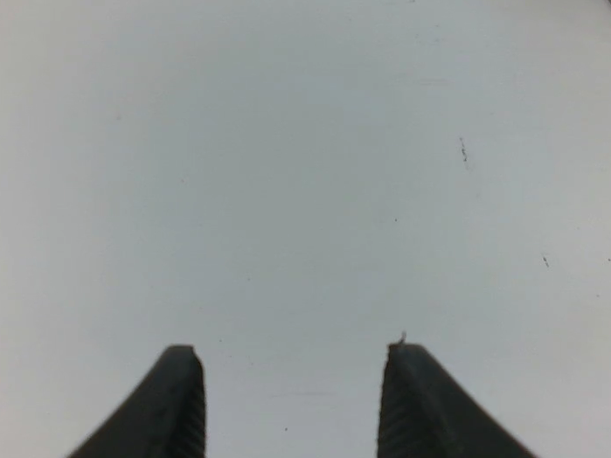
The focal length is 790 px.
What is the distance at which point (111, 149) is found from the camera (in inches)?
14.28

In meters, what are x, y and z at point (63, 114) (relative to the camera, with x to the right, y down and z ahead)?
(-0.119, -0.057, 0.383)

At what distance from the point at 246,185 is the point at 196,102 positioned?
0.07 metres

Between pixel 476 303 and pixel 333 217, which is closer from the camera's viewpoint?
pixel 476 303

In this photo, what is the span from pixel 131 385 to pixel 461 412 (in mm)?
197

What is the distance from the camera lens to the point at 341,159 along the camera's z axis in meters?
0.36

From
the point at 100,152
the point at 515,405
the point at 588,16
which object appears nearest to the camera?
the point at 515,405

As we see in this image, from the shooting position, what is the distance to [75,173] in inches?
13.83

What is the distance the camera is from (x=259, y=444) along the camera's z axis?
0.842 ft

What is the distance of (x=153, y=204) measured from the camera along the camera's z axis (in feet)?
1.10

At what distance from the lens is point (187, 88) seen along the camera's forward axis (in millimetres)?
397

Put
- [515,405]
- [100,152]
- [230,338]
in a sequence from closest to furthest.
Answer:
[515,405] → [230,338] → [100,152]

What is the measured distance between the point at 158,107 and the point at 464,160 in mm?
150

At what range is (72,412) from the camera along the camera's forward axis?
26.5 cm

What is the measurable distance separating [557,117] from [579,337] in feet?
0.42

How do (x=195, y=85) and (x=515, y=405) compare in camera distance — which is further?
(x=195, y=85)

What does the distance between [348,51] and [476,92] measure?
0.07m

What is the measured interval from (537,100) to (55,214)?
23.1cm

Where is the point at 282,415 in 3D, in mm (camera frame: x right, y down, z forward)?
(-8, 62, 264)

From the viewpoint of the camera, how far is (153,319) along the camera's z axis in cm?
29.2

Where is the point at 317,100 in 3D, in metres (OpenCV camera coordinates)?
(0.006, -0.064, 0.388)

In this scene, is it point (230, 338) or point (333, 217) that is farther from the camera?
point (333, 217)

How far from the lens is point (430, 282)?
304 mm
